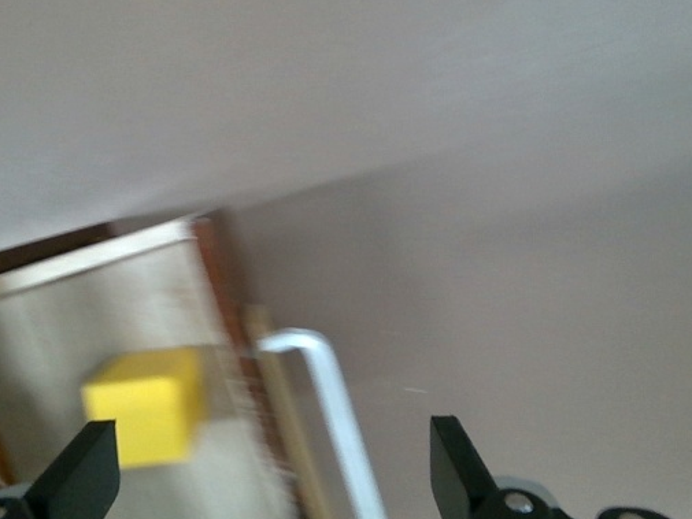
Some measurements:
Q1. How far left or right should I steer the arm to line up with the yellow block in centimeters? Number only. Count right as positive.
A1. -7.4

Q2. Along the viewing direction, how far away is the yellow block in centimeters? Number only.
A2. 28.5

